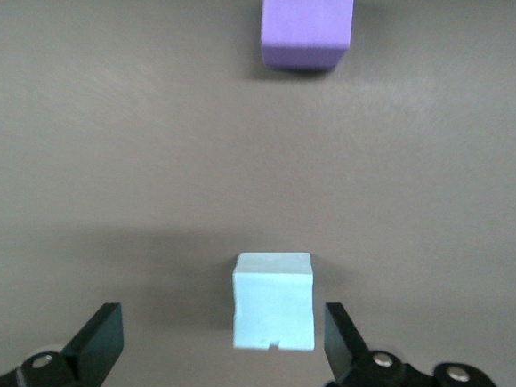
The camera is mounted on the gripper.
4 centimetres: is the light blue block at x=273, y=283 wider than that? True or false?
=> true
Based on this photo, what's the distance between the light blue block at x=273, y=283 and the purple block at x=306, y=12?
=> The distance is about 19.7 centimetres.
